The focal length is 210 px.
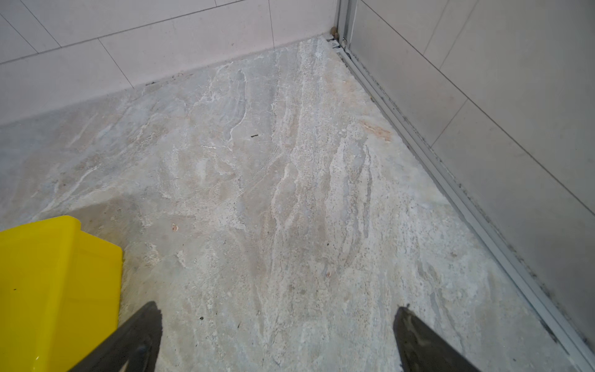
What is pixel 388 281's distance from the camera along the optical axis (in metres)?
0.22

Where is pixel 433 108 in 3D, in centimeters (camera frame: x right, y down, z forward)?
(21.9, -12.3, 31.6)

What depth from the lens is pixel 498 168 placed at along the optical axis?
25.5 cm

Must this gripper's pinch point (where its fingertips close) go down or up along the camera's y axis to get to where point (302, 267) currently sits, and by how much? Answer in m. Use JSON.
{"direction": "down", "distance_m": 0.025}

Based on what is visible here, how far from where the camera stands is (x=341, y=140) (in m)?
0.31

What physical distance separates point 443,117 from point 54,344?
474 mm

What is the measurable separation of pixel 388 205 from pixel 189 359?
0.867 feet

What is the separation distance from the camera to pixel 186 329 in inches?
8.47

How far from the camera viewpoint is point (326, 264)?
0.762 ft

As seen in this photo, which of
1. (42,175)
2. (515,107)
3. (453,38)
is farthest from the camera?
(42,175)

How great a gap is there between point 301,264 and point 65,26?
500 mm

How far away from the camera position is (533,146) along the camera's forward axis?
0.22 metres

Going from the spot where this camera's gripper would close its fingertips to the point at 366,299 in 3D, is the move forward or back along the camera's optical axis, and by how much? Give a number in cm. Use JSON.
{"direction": "forward", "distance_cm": 12.0}

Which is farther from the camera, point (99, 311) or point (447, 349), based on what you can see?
point (99, 311)

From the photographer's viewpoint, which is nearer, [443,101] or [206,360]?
[206,360]

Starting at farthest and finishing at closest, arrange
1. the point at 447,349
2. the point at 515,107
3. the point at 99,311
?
the point at 515,107
the point at 99,311
the point at 447,349

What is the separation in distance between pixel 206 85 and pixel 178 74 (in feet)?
0.27

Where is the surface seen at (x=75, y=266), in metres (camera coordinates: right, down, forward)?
(-0.193, 0.060, 0.188)

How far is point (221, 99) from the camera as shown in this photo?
1.226ft

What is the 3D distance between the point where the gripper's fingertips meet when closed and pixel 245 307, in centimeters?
14.6

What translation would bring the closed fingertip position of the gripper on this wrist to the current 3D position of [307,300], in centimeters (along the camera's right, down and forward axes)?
(2.0, 5.2, 12.4)

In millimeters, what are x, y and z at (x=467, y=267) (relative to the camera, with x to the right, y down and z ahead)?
(189, 71, 221)

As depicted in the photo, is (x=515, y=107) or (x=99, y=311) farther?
(x=515, y=107)

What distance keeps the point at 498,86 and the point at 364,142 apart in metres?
0.15

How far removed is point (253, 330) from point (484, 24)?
1.283 feet

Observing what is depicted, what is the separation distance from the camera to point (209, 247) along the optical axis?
25.2 centimetres

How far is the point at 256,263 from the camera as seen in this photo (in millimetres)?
239
